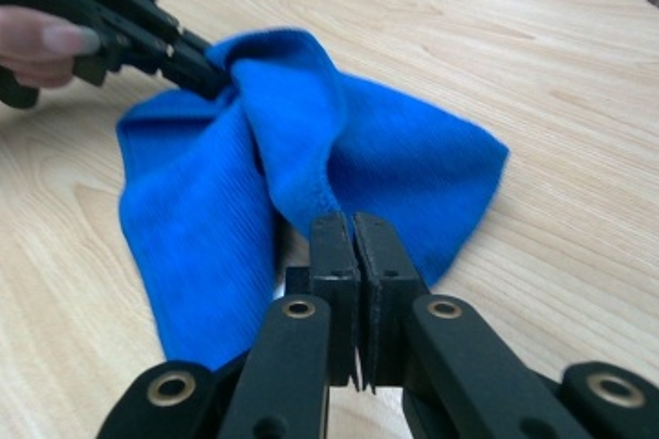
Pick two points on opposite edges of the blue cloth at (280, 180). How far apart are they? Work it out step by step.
Actual span ≈ 16.5 cm
Endpoints: (129, 240), (449, 114)
Apparent span = sqrt((449 - 129)^2 + (240 - 114)^2) = 344 px
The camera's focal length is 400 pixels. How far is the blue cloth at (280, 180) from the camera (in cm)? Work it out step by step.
Depth = focal length * actual span / apparent span = 400 * 16.5 / 344 = 19.2 cm
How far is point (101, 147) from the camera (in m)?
0.25
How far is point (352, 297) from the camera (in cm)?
7.6
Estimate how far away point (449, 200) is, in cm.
18.5
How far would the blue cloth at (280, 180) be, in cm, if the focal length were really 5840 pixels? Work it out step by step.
Depth = focal length * actual span / apparent span = 5840 * 16.5 / 344 = 280.1 cm
